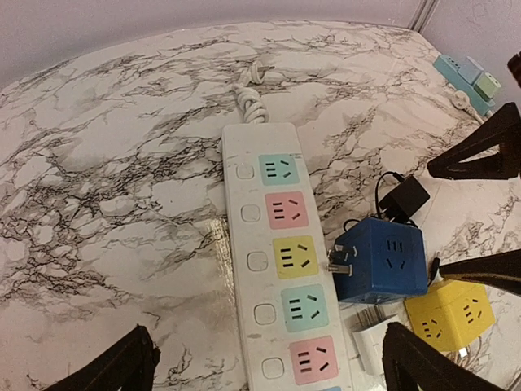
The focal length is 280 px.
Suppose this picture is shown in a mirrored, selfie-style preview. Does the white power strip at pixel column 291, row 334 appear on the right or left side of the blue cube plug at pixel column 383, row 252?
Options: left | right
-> right
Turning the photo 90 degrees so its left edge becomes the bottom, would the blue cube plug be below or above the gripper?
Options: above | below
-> above
